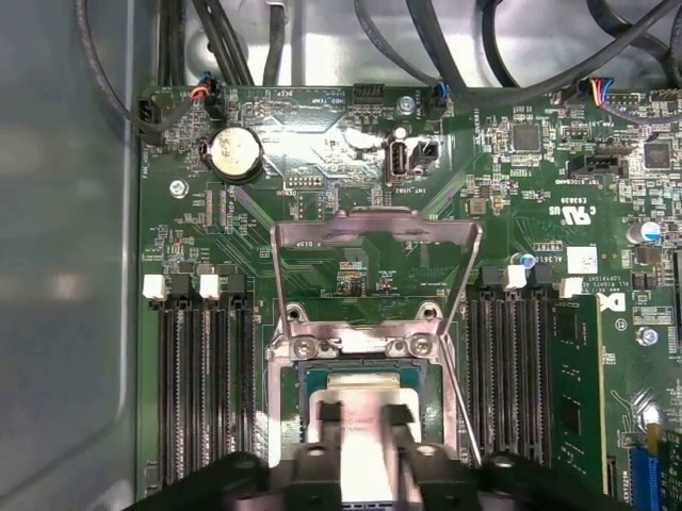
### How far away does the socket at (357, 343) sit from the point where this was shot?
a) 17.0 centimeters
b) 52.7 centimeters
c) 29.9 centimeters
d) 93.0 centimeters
a

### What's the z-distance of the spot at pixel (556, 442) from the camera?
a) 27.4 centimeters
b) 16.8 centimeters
b

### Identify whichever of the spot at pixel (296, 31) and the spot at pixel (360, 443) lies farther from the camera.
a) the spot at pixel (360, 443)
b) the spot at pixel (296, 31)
b

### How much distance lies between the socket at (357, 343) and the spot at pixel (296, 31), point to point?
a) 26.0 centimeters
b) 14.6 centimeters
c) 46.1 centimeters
b

